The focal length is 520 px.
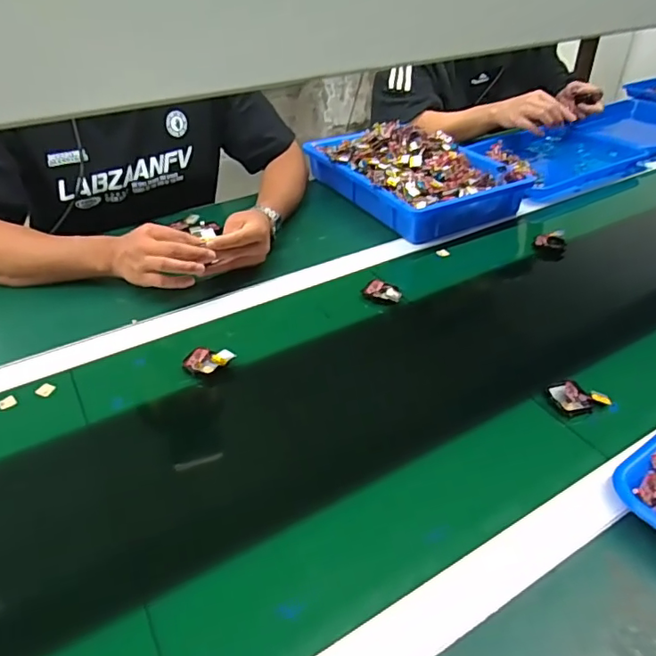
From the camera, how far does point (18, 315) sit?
70.4 cm

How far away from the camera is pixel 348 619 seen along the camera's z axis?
1.243 ft

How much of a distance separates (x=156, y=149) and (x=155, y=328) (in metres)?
0.347

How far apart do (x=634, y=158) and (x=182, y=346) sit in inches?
36.43

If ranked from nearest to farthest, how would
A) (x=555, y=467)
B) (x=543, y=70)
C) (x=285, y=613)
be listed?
(x=285, y=613)
(x=555, y=467)
(x=543, y=70)

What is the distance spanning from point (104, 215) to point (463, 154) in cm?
62.2

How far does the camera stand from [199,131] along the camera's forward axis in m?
0.858

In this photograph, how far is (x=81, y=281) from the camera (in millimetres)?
724

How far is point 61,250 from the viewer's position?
69.7 cm

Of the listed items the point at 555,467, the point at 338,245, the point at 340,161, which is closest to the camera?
the point at 555,467

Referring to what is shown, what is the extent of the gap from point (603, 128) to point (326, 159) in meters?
0.832

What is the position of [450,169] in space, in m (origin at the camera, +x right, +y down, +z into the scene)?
(0.210, -0.271, 0.895)

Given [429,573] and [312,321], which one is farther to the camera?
[312,321]

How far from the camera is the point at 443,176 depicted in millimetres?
889

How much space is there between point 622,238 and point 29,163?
75.24 inches

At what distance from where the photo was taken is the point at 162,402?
1.016 m

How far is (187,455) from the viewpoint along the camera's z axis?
1.026 metres

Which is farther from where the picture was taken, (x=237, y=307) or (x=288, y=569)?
(x=237, y=307)

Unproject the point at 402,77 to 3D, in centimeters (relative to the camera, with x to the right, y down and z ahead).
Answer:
(16.6, -55.8, 116.8)

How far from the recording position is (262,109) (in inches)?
36.18

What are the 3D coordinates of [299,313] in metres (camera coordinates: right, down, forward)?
(-0.036, -0.019, 0.670)

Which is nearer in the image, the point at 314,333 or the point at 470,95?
the point at 314,333

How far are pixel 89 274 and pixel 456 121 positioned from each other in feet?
2.732
